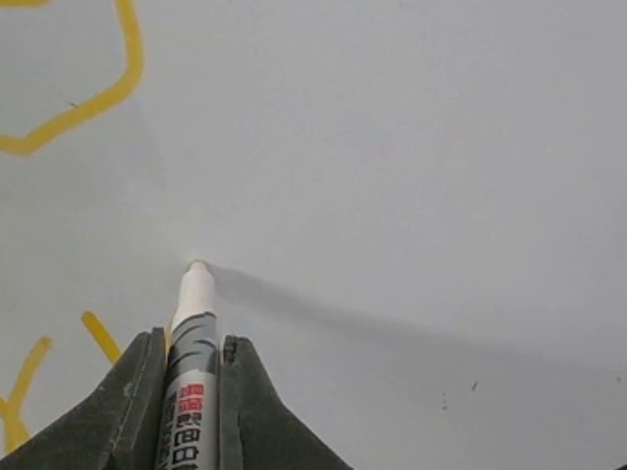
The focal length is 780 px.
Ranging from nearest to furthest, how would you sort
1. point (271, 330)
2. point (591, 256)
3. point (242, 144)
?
point (242, 144) → point (271, 330) → point (591, 256)

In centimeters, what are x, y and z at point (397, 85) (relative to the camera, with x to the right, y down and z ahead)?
(1.8, -3.3, 17.6)

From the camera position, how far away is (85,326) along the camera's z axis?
180 millimetres

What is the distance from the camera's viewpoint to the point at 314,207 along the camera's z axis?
18.4cm

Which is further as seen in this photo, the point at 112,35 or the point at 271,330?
the point at 271,330

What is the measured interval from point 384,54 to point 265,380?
83 mm

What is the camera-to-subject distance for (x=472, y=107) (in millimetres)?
185

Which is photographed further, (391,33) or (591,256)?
(591,256)

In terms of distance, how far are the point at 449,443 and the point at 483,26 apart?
0.127 m

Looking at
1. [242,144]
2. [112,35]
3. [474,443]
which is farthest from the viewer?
[474,443]

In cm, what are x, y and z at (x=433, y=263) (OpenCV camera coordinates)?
(3.0, 0.7, 20.4)

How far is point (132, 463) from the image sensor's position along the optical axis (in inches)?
3.49

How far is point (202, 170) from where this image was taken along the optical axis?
17.1 centimetres

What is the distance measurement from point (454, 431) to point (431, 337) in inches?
1.56

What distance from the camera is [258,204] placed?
0.587ft

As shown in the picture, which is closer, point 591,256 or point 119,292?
point 119,292

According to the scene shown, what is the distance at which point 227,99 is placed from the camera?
0.165m

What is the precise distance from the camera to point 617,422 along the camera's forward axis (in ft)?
0.862

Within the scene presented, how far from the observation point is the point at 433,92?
0.590 ft

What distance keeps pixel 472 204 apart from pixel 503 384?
65 millimetres

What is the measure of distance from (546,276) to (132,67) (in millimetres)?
126

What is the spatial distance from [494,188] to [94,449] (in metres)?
0.135

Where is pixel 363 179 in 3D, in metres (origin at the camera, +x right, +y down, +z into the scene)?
(0.011, -0.013, 0.185)
